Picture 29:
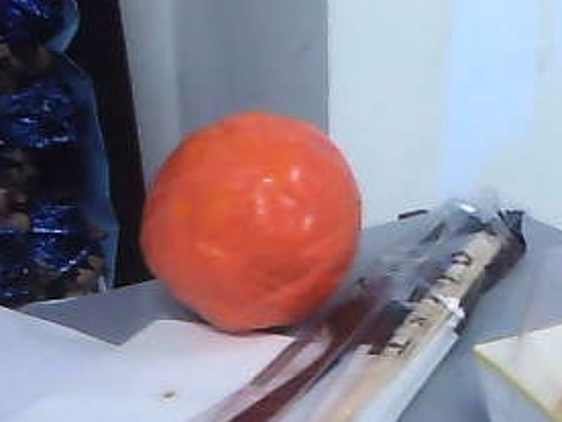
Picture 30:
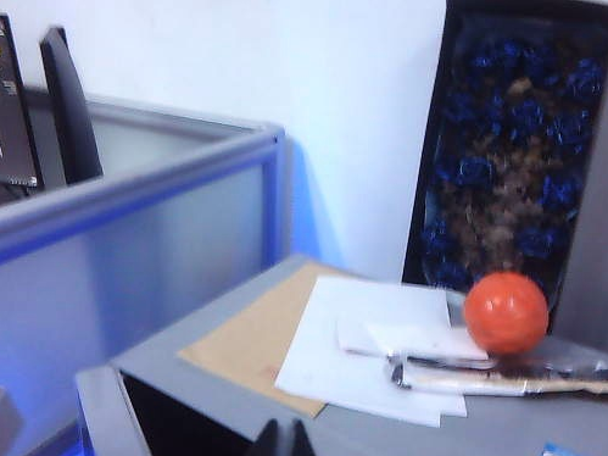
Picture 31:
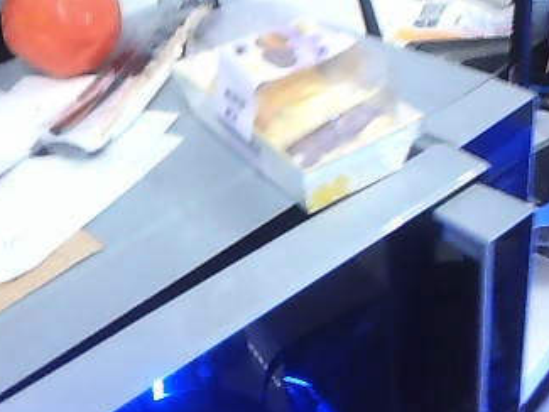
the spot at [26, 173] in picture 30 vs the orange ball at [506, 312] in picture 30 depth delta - 76.5 cm
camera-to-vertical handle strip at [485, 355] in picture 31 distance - 41.0 cm
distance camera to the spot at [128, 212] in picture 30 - 69.5 cm
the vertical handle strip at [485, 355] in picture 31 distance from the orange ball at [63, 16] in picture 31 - 32.0 cm
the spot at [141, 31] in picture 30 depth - 110.6 cm
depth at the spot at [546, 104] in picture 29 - 69.1 cm
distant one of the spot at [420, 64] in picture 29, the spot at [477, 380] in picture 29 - the spot at [420, 64] in picture 29
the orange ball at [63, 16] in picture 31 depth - 47.6 cm
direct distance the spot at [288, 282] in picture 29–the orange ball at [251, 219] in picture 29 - 2.5 cm
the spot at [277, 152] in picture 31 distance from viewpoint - 36.6 cm
